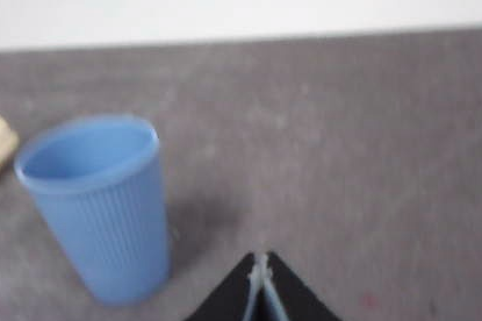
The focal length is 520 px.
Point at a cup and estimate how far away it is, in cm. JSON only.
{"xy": [85, 195], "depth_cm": 28.2}
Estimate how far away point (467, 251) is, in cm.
35.9
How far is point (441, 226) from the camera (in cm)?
38.4
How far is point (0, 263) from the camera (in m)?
0.403
